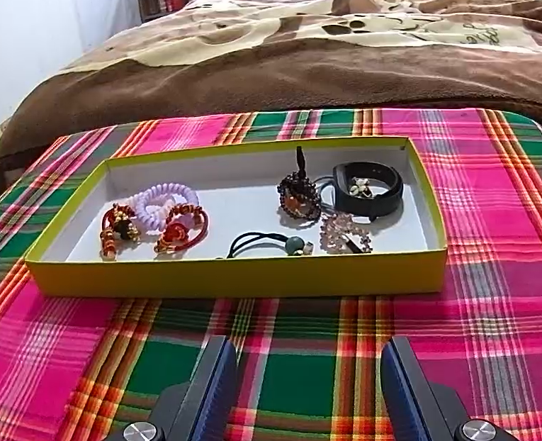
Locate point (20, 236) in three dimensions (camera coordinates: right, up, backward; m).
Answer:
(-0.239, -0.013, -0.367)

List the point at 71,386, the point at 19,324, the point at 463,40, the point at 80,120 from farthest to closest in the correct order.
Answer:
1. the point at 463,40
2. the point at 80,120
3. the point at 19,324
4. the point at 71,386

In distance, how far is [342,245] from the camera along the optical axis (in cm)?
28.7

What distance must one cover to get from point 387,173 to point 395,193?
3.7 cm

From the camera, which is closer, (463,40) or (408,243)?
(408,243)

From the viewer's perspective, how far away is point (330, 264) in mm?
238

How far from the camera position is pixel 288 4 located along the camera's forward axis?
4.943ft

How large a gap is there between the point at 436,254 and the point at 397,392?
0.150 m

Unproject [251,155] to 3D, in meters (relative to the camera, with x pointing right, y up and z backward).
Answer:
(-0.017, 0.056, -0.372)

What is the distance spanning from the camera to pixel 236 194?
0.362 m

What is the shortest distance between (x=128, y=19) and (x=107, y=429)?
2771 millimetres

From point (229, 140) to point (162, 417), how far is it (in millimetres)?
395

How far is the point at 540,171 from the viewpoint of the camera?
33.6 cm

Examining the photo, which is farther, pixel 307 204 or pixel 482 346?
pixel 307 204

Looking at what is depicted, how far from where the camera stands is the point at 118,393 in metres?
0.217

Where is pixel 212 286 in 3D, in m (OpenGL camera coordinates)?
(-0.036, -0.039, -0.259)

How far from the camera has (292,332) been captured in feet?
0.779

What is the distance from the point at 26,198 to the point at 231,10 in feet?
4.069

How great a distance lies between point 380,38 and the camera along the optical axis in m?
0.966

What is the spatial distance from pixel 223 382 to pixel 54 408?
6.69 inches

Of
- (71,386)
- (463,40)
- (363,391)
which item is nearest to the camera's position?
(363,391)

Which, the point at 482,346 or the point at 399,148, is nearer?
the point at 482,346

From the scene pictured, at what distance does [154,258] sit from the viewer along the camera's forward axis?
0.307 meters
